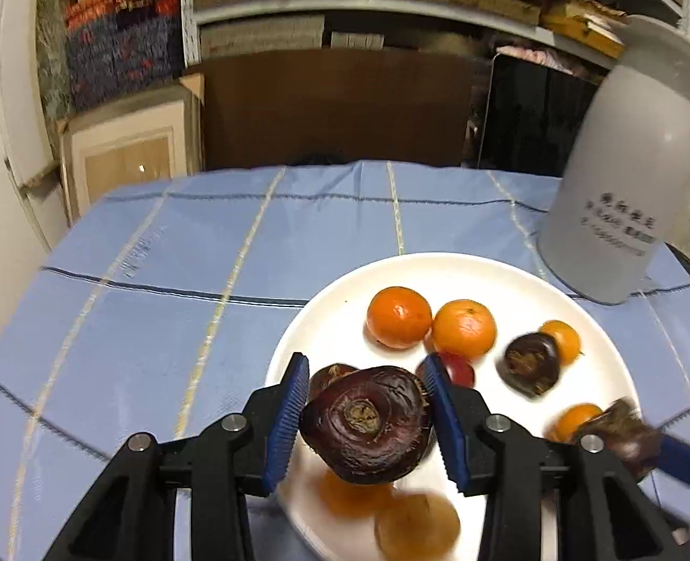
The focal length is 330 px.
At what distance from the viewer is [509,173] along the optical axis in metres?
0.455

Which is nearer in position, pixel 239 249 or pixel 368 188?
pixel 239 249

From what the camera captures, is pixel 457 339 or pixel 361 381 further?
pixel 457 339

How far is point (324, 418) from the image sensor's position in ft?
0.326

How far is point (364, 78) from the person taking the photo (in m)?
0.818

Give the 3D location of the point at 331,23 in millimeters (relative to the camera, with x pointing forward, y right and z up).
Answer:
(764, -54, 783)

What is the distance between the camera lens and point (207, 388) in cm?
20.9

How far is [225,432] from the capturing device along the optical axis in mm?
75

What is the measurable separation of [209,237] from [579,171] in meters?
0.391

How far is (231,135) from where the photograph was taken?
0.902 m

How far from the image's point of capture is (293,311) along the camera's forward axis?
0.864 ft

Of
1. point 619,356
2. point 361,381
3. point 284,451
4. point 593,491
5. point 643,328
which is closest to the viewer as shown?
point 593,491

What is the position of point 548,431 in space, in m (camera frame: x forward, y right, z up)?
(0.175, 0.139, -0.105)

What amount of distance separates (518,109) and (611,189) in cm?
79.4

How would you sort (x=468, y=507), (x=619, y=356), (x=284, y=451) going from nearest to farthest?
(x=284, y=451) < (x=468, y=507) < (x=619, y=356)

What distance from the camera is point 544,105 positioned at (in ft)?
2.539

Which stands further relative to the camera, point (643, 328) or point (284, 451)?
point (643, 328)

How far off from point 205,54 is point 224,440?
1.116 metres

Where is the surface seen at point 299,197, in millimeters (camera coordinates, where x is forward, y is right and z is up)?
(388, -56, 101)

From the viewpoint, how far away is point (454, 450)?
0.232 ft

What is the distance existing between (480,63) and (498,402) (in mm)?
983

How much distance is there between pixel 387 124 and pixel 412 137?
0.300ft

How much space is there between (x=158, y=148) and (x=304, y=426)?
1.061 meters
